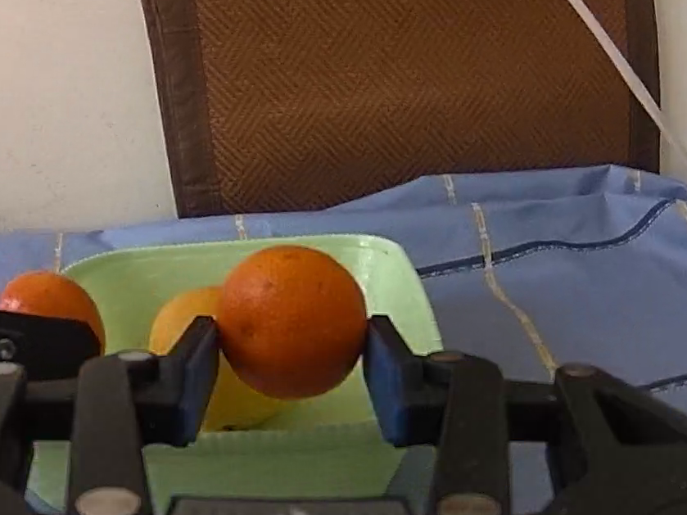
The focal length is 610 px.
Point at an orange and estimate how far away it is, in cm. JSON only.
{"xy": [290, 316], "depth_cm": 12.7}
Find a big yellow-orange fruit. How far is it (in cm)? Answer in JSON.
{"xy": [235, 404], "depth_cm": 21.3}
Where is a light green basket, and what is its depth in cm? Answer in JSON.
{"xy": [322, 449], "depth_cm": 15.6}
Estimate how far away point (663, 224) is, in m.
0.348
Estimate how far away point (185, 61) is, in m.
0.423
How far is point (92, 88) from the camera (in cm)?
45.3
